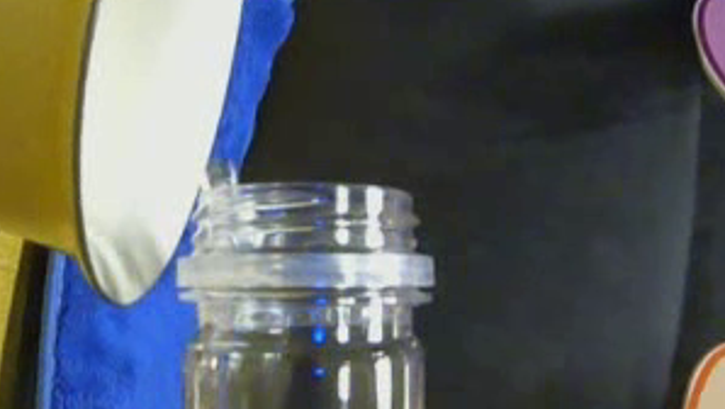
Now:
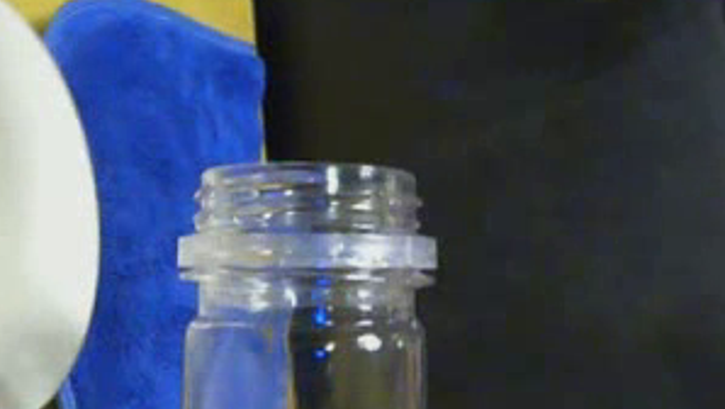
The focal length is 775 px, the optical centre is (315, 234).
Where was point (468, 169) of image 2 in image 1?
[427, 183]
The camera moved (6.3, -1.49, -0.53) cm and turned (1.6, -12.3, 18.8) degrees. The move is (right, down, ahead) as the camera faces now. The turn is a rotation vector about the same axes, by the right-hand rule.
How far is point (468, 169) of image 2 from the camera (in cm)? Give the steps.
Match in image 1: (427, 183)
Lens distortion: too large to triangulate
Depth by eye ≈ 50.0 cm
